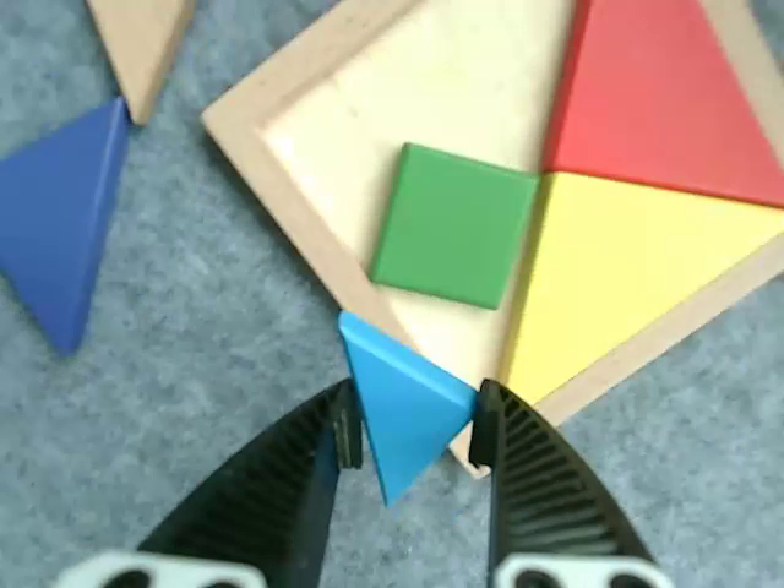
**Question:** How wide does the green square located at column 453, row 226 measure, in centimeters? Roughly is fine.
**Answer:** 4

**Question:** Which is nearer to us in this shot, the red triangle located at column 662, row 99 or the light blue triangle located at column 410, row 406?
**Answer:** light blue triangle

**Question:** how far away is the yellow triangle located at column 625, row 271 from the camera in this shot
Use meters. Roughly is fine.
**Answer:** 0.14

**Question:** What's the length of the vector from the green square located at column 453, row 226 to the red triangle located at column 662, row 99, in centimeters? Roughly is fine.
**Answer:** 6

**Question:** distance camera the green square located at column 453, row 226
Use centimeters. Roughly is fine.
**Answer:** 14

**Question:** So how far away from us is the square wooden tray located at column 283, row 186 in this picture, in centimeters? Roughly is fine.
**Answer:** 14

